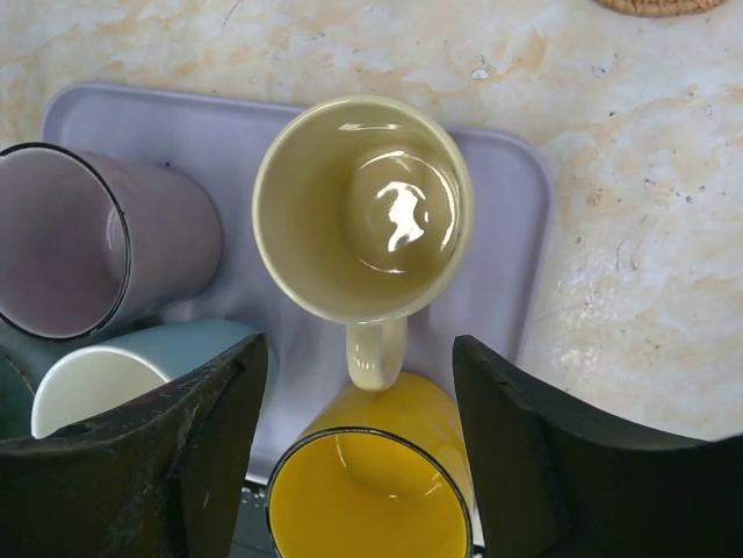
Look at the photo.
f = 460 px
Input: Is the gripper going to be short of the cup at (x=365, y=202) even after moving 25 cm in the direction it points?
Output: no
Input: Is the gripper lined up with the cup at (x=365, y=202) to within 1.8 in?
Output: yes
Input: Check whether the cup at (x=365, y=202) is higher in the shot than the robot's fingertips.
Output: yes
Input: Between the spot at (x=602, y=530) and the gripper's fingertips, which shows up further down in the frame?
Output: the spot at (x=602, y=530)
